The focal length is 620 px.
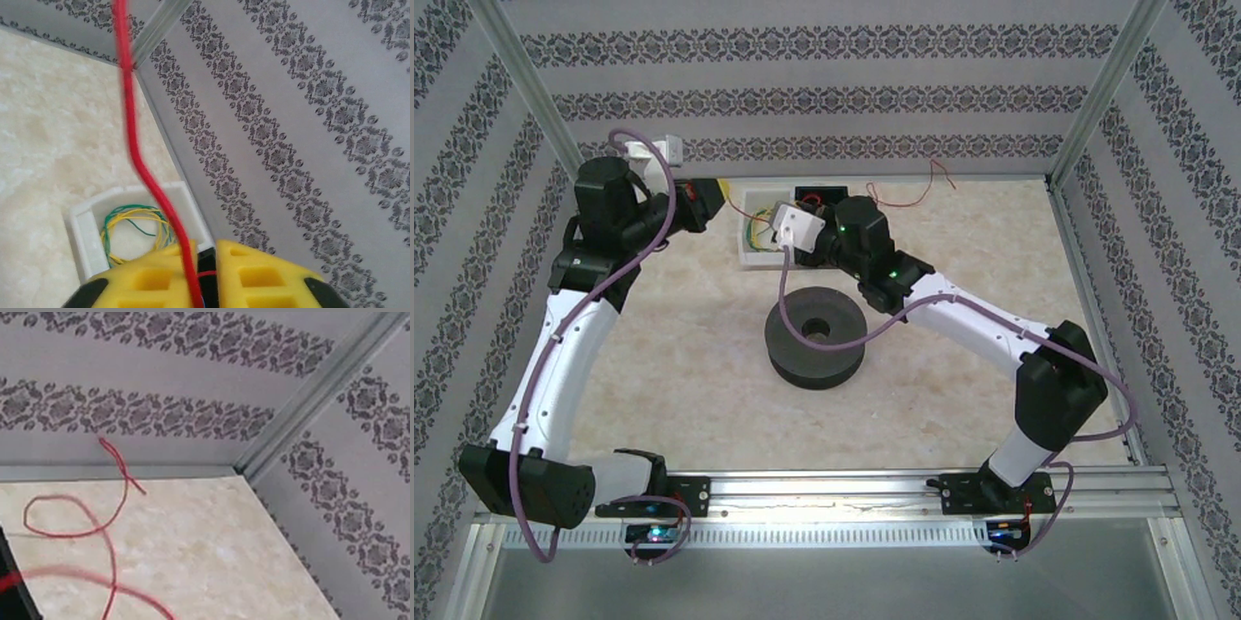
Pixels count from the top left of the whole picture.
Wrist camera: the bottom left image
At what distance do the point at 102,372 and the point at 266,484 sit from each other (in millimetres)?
413

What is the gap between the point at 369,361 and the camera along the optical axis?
2.951 feet

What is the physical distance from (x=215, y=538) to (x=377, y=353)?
0.346m

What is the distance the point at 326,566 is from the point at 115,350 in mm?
475

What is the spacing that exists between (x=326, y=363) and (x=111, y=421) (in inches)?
13.47

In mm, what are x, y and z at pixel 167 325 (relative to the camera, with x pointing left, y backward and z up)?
(42, -686, 154)

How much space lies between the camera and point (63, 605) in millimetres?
595

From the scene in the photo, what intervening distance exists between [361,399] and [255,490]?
228 millimetres

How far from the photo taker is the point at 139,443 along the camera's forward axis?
82.8cm

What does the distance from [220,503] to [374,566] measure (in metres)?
0.235

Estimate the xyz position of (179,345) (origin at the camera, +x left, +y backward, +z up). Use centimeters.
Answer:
(3.0, -72.3, 13.8)

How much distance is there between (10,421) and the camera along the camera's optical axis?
66.4cm

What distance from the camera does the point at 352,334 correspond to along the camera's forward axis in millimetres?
892

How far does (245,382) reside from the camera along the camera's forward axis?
85.3 centimetres

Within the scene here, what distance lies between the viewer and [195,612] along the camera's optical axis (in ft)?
2.284

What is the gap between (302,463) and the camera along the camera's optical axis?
97.2 cm

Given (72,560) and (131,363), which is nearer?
(72,560)

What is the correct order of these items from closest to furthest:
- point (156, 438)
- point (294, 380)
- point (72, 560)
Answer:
point (72, 560) < point (156, 438) < point (294, 380)

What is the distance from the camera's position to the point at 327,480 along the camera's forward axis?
942 millimetres

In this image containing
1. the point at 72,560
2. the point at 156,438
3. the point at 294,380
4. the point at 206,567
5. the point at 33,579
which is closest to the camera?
the point at 33,579

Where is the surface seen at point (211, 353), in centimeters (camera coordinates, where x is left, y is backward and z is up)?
(-0.6, -76.5, 13.6)

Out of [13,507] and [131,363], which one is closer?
[13,507]

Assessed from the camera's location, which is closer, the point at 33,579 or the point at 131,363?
the point at 33,579
